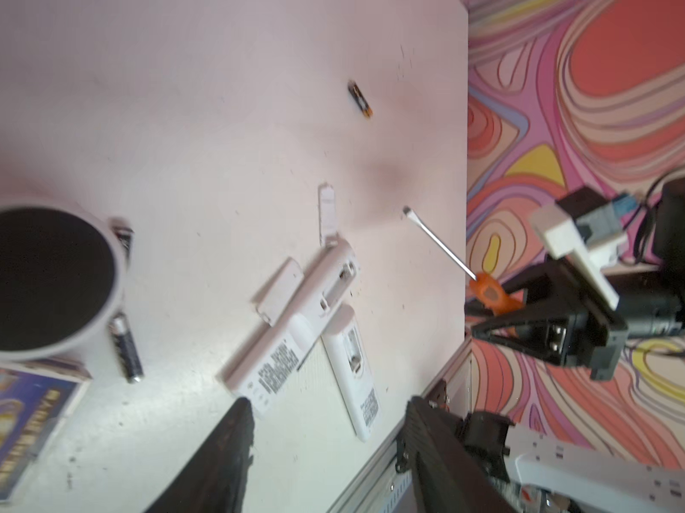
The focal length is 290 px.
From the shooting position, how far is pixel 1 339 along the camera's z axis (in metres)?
0.102

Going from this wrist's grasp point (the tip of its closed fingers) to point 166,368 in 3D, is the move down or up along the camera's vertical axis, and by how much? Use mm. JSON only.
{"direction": "down", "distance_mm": 25}

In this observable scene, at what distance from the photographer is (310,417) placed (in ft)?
1.061

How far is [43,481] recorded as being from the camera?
155mm

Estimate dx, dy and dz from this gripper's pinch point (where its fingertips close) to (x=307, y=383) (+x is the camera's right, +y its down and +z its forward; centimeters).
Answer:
(-3.4, 8.0, 22.1)

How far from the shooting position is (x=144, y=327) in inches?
7.40

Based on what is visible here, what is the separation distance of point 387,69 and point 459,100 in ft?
0.939

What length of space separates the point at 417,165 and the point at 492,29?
1.398 ft

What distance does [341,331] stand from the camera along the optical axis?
32.0cm

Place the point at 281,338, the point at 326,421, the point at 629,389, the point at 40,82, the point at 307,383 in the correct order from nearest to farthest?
the point at 40,82 < the point at 281,338 < the point at 307,383 < the point at 326,421 < the point at 629,389

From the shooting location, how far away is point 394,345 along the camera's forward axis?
1.518 ft

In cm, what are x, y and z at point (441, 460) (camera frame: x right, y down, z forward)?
(2.4, 4.7, 7.2)

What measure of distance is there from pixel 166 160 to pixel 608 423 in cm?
91.7

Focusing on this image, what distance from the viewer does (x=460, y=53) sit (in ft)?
1.952

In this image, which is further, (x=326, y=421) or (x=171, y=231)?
(x=326, y=421)

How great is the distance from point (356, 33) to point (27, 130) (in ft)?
1.063

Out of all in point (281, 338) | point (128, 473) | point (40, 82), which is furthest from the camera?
point (281, 338)

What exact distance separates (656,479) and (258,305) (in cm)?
50.3

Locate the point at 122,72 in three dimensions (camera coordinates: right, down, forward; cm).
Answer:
(-13.5, -10.5, 16.8)

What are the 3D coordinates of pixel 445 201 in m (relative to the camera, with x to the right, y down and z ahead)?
(0.206, -0.104, 0.585)

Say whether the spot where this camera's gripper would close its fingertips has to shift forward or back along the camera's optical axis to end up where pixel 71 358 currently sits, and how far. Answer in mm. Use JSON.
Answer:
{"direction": "forward", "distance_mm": 65}

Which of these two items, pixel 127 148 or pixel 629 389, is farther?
pixel 629 389

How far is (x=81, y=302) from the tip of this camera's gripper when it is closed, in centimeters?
11.4

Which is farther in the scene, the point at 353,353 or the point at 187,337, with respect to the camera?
the point at 353,353

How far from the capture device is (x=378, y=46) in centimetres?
37.3

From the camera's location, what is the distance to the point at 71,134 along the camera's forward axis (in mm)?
153

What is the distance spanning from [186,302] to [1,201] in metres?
0.120
